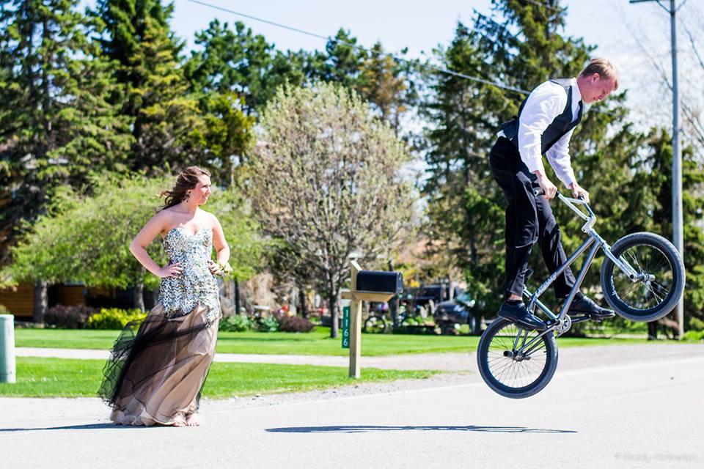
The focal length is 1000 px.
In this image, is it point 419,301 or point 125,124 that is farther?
point 419,301

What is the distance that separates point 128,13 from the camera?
5669 centimetres

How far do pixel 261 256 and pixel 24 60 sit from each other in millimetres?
16257

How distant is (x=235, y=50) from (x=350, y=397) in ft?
195

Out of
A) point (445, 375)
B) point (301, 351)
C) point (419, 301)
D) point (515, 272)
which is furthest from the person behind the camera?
point (419, 301)

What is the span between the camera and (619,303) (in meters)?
8.20

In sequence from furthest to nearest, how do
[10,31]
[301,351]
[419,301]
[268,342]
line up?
[419,301], [10,31], [268,342], [301,351]

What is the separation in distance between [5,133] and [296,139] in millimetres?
19734

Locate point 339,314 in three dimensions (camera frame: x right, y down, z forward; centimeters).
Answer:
(-49, 322, 3997)

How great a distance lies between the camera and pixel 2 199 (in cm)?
5034

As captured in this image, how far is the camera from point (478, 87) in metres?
53.1

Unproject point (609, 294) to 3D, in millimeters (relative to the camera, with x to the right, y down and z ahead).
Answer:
(2119, 493, 8219)

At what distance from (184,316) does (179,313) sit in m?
0.05

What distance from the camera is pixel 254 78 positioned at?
66312 millimetres

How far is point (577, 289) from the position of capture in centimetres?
807

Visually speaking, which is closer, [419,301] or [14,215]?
[14,215]

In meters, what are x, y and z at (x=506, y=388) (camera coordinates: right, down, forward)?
(1.33, 1.32, 8.56)

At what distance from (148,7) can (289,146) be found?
2517cm

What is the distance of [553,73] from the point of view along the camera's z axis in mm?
43938

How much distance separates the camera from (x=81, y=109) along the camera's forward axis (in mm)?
50219

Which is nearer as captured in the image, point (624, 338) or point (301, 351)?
point (301, 351)

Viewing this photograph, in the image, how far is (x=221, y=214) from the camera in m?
41.7

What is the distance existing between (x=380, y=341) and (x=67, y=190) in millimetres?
22820
